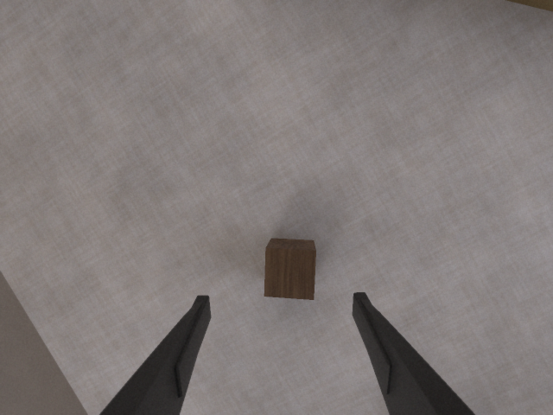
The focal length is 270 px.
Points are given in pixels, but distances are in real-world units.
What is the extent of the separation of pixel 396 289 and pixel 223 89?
160mm

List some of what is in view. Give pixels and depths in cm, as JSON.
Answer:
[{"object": "block", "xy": [290, 269], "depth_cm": 14.0}]

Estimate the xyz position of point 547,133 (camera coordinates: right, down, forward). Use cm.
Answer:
(14.9, -4.1, 14.8)

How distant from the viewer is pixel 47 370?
465mm

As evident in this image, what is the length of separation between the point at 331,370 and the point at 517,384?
4.32 inches

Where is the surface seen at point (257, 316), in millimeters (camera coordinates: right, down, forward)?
(-12, 70, 172)

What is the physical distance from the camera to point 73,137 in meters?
0.173

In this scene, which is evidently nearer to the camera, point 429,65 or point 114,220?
point 429,65

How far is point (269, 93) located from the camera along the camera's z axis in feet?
0.524

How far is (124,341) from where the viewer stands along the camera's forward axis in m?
0.182

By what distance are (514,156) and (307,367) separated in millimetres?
174

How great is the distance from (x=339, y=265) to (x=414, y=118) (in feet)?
0.317

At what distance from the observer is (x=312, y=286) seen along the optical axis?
0.140 metres

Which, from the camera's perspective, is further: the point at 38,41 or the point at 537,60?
the point at 38,41

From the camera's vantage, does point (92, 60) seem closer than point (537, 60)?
No

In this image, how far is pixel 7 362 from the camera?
1.390 ft

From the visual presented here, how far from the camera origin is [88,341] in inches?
7.27

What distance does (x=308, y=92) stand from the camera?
15.8 cm
